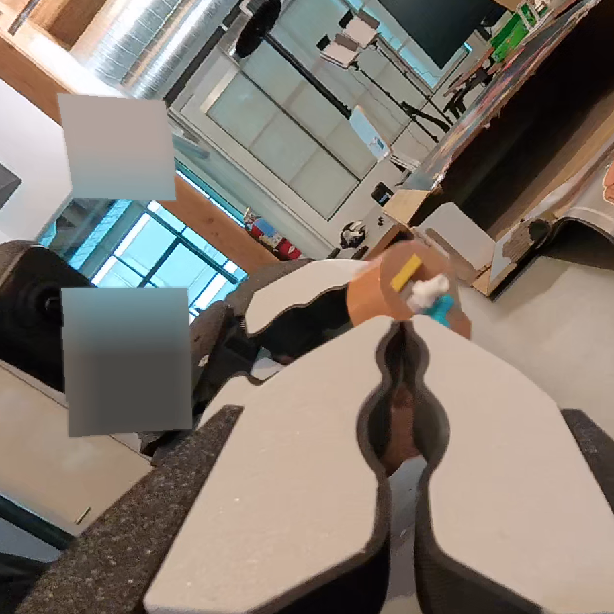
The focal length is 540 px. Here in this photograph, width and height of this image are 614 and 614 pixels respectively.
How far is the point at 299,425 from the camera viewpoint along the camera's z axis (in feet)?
0.299

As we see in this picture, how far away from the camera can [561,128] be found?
53.1cm

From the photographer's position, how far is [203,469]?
84 mm

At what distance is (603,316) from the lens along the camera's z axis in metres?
0.246

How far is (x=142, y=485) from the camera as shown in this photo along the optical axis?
0.271ft

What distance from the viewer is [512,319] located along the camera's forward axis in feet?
1.093

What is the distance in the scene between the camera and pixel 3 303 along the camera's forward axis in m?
0.226

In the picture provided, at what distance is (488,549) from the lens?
65mm

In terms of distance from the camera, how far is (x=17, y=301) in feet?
0.754
